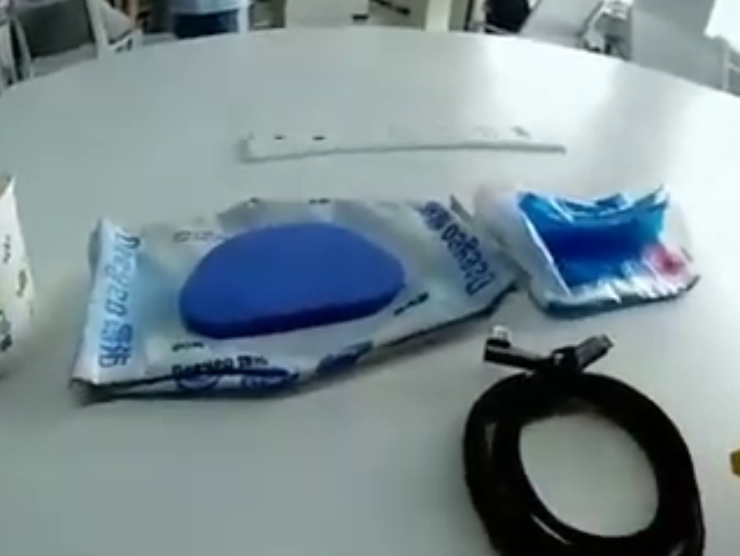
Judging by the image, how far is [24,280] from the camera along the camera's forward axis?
0.203m

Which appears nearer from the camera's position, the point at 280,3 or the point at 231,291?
the point at 231,291

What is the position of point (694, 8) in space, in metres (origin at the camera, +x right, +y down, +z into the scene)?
(1.719, -1.660, 2.043)

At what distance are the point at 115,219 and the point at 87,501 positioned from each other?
0.206 m

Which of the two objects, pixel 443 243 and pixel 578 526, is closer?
pixel 578 526

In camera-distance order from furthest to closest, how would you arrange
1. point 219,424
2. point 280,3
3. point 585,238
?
point 280,3 > point 585,238 > point 219,424

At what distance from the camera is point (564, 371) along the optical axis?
0.199 m

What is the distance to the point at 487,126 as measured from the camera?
462mm

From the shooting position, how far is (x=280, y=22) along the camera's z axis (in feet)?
9.016

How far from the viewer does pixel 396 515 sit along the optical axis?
160 millimetres

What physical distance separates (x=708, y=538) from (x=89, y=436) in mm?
268

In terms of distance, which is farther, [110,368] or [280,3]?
[280,3]

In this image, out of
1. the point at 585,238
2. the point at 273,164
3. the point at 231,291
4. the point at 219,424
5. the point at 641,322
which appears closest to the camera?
the point at 219,424

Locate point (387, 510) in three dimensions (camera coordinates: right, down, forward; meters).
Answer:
(0.005, 0.082, 0.161)

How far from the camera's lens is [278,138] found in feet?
1.325

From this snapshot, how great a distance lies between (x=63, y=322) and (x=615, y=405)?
27.9 centimetres

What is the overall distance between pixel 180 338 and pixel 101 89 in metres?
0.540

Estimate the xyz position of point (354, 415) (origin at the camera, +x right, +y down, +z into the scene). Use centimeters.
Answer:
(-0.6, 5.5, 19.4)

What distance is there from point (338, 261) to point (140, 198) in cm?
17.5

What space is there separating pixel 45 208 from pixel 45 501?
0.841 ft

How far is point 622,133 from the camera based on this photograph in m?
0.523

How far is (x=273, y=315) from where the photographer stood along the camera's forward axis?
8.73 inches

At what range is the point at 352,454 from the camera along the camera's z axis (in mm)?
179
